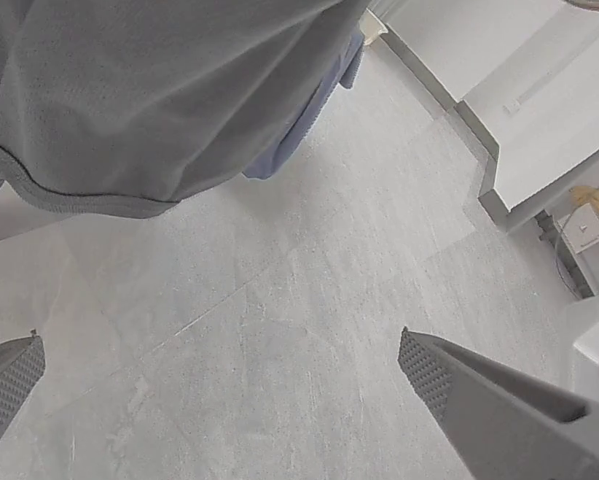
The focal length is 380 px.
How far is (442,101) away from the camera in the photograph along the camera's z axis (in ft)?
7.553

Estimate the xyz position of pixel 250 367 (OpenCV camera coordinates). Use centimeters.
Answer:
(-7.2, 20.2, 59.9)

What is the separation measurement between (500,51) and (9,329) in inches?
102.51

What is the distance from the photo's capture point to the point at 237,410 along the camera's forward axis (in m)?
0.552

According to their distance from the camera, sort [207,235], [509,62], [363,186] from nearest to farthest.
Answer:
[207,235] < [363,186] < [509,62]

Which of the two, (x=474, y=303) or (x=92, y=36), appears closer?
(x=92, y=36)

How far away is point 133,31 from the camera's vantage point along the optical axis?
8.2 cm

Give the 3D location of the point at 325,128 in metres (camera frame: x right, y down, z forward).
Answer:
(0.085, -0.332, 1.124)

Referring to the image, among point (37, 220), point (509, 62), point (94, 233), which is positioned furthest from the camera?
point (509, 62)

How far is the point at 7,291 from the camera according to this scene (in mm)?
389

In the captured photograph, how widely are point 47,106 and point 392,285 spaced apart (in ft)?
3.087

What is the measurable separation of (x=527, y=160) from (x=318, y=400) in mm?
2019

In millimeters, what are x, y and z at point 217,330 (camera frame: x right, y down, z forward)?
(-123, 144, 586)

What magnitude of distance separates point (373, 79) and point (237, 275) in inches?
54.71

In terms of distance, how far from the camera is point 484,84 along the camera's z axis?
232.1 cm

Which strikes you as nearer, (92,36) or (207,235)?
(92,36)

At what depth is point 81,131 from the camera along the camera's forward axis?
0.105 m

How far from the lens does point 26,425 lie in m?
0.352

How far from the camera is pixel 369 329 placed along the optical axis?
837 mm

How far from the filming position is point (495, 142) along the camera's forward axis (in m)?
2.497

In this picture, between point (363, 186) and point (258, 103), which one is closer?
point (258, 103)

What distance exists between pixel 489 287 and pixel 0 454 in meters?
1.496

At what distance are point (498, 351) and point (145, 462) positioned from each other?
1.164 meters
